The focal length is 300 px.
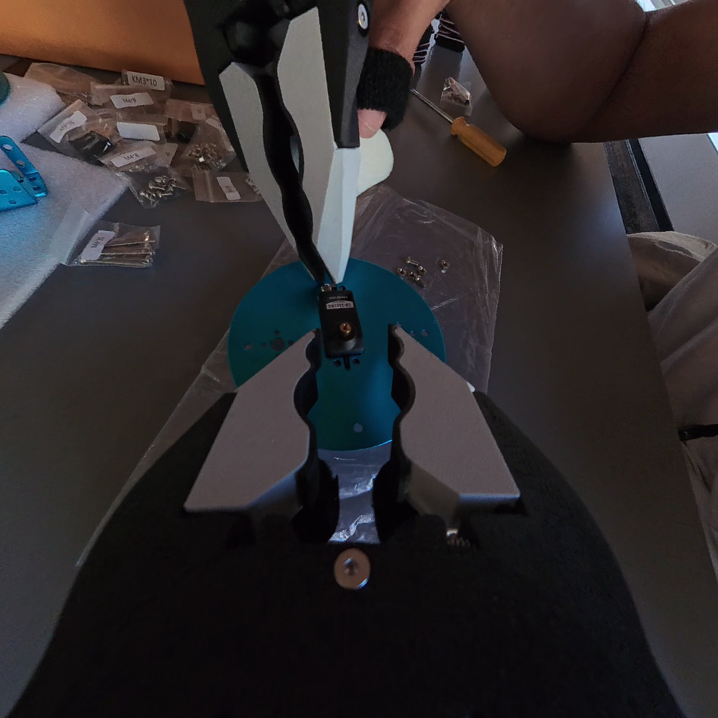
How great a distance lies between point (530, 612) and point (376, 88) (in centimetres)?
17.8

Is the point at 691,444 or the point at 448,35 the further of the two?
the point at 448,35

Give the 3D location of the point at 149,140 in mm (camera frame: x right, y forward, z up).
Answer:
(-171, 247, 179)

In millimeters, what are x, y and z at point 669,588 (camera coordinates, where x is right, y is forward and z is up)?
(178, 173, -132)

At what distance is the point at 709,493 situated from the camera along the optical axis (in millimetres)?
283

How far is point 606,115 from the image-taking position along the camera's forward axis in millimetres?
311

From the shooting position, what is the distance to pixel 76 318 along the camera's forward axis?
180 mm

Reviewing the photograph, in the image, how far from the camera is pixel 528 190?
31.8 centimetres

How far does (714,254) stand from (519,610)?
472 mm

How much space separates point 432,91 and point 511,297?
307 mm

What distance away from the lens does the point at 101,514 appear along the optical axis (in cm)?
14.3

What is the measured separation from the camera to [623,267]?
292 millimetres

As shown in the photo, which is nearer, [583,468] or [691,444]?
[583,468]

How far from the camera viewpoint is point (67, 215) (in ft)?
0.623

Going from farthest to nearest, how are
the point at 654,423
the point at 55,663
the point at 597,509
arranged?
the point at 654,423, the point at 597,509, the point at 55,663

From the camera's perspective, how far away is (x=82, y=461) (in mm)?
151

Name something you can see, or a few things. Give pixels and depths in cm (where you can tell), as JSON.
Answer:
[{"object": "black servo", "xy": [341, 326], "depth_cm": 15.9}, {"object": "yellow-handled screwdriver", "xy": [478, 140], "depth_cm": 32.1}, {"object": "blue round plate", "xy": [272, 322], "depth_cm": 16.6}, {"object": "clear plastic sheet", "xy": [447, 241]}, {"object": "small screw", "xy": [327, 287], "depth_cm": 17.9}]

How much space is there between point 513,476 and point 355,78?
143 millimetres
